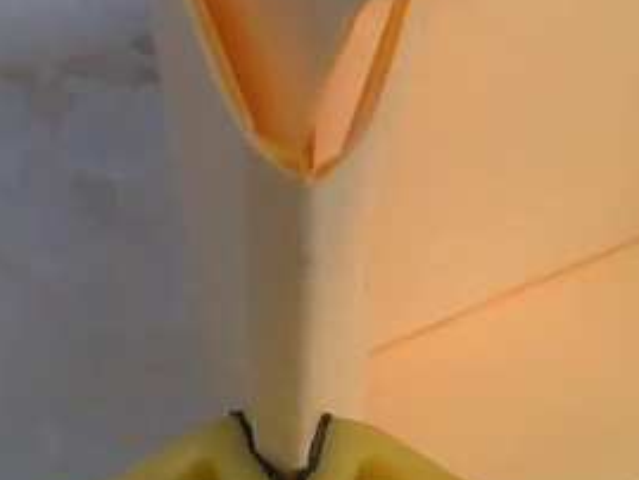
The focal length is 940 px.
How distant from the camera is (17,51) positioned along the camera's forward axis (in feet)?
0.743

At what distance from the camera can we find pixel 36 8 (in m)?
0.235

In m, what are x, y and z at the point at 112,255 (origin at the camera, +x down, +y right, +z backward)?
(0.003, -0.046, -0.208)

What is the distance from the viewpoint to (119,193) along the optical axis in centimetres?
21.6

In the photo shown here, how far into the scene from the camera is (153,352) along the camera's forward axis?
200mm

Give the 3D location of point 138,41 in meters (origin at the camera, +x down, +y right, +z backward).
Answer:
(-0.052, -0.047, -0.240)

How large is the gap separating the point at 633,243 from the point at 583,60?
4.9 centimetres

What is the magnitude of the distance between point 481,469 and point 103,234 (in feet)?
0.326

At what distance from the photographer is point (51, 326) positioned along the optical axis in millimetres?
195

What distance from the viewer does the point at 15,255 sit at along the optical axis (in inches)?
7.88

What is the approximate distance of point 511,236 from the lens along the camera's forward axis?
0.538ft

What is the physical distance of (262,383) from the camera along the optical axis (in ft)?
0.269

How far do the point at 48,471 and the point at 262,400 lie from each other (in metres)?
0.112
